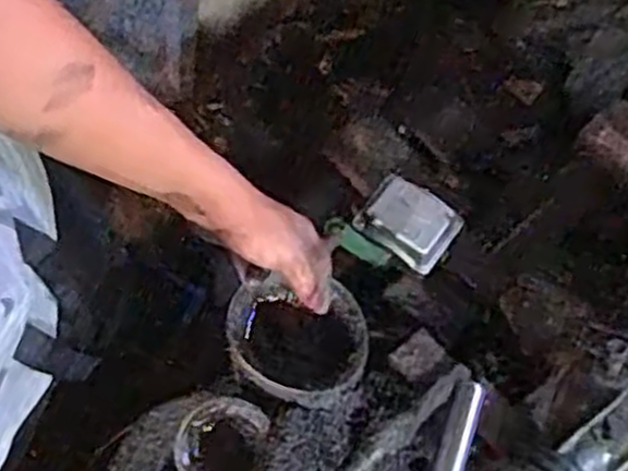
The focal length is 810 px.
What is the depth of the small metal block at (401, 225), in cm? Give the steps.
Opposite edges: (371, 196), (447, 252)
Actual size ≈ 9.1 cm
Apparent size = √((447 − 371)² + (252 − 196)²) = 94 px
Distance from the camera = focal length × actual size ÷ apparent size = 810 × 9.1 ÷ 94 = 78.4 cm
